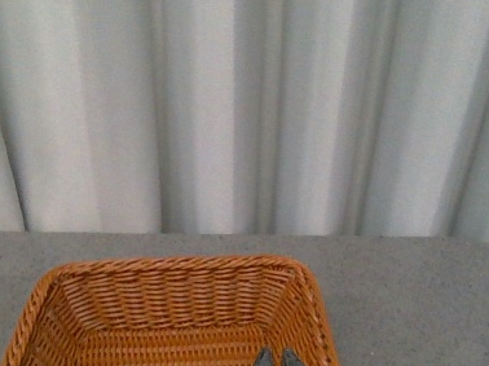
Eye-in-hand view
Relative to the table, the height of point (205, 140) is 4.8 inches.
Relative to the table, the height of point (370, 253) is 0.0 inches.
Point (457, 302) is 0.0 inches above the table.
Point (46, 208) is 1.3 inches above the table.
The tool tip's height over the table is 10.3 inches.
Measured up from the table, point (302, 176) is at 2.9 inches.
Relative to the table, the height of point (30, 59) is 8.4 inches.
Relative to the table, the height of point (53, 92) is 7.1 inches.
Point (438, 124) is 5.7 inches above the table.
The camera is 13.2 inches above the table.
